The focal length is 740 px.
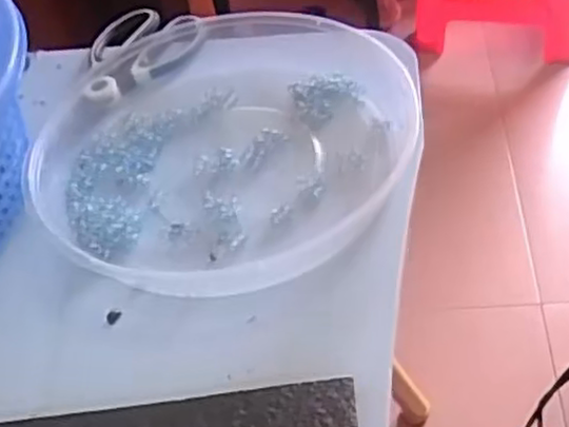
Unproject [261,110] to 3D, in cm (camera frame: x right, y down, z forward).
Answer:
(-1.5, -7.1, 51.0)

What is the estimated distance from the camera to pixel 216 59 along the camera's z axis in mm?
566

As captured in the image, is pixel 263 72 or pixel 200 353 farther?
pixel 263 72

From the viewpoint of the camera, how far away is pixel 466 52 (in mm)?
1801

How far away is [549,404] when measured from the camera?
64.2 cm

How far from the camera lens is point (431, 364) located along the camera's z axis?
1.129 meters

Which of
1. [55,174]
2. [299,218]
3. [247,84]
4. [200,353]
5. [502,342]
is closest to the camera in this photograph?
[200,353]

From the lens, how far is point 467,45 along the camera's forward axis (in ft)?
5.905

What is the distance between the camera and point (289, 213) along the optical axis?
0.439 meters

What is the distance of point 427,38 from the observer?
177.8 cm

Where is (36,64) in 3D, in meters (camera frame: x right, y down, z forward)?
(-0.192, -0.117, 0.597)

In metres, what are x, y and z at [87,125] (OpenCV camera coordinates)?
(-0.131, -0.060, 0.516)

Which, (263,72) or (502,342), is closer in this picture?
(263,72)

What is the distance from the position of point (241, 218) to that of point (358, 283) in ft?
0.275

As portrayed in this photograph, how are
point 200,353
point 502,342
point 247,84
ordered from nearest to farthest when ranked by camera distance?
1. point 200,353
2. point 247,84
3. point 502,342

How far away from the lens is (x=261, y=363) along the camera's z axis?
389mm

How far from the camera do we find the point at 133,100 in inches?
21.21

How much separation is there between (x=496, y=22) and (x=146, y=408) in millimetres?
1609

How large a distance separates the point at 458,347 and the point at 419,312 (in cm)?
9.2

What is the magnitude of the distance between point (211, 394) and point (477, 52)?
158.2cm

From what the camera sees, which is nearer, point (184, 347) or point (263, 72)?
point (184, 347)

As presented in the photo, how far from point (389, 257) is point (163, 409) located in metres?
0.138

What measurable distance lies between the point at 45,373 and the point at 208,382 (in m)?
0.094
